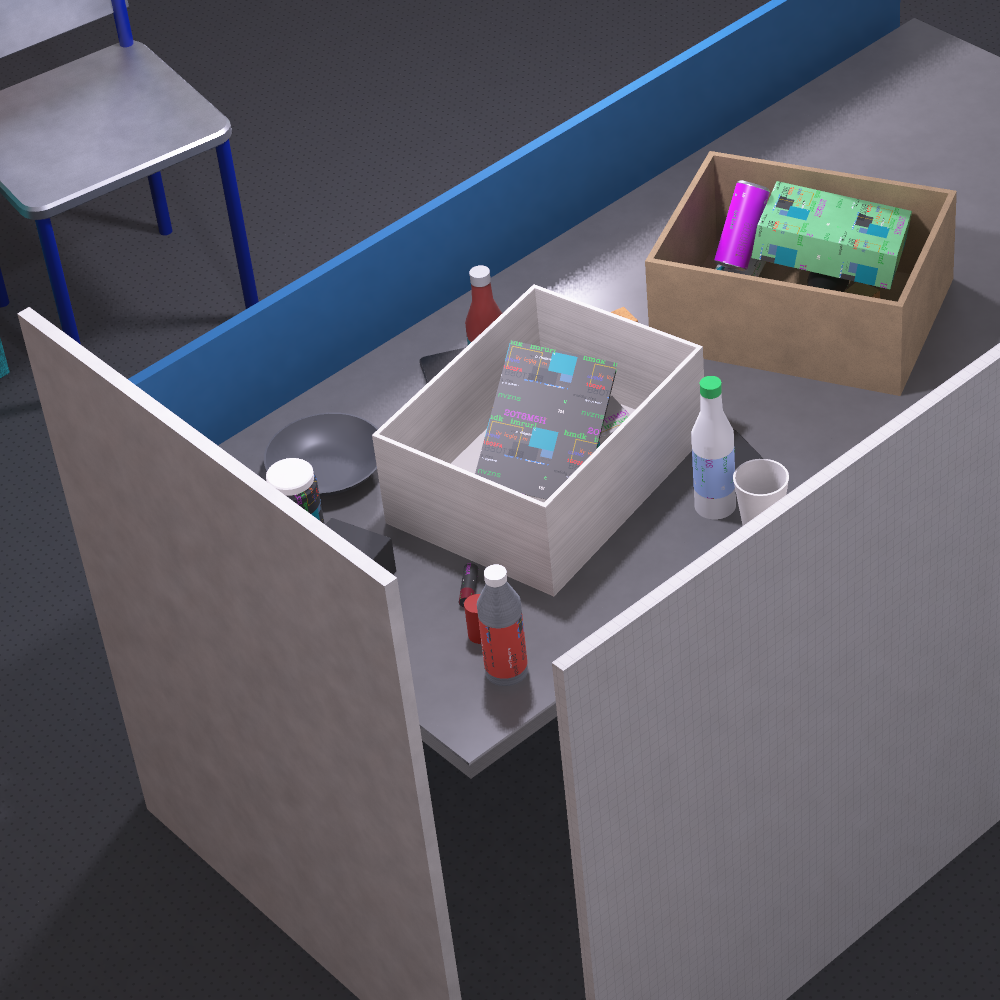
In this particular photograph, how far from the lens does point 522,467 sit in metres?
3.778

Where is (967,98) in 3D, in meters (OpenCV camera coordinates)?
(0.803, -0.690, 4.526)

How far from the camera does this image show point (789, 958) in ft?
12.699

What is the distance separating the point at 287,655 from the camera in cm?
351.1

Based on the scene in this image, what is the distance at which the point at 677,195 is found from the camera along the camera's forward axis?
14.394 ft

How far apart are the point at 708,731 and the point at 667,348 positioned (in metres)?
0.690

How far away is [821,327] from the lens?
3.931 metres

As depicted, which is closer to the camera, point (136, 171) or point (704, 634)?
point (704, 634)

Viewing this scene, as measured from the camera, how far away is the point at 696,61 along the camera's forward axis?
4.435 m

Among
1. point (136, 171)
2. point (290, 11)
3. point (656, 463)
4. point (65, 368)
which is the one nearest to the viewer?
point (65, 368)

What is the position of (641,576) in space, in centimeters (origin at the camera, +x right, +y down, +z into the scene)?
(20.0, 10.8, 371.8)

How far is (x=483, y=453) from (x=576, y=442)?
135 millimetres

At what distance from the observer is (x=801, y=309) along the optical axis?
392.4 cm

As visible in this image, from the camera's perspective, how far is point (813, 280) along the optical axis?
4.020 metres

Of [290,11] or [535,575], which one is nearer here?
[535,575]

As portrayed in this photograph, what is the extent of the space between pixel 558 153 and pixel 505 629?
1087 millimetres

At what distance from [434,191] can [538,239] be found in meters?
1.208
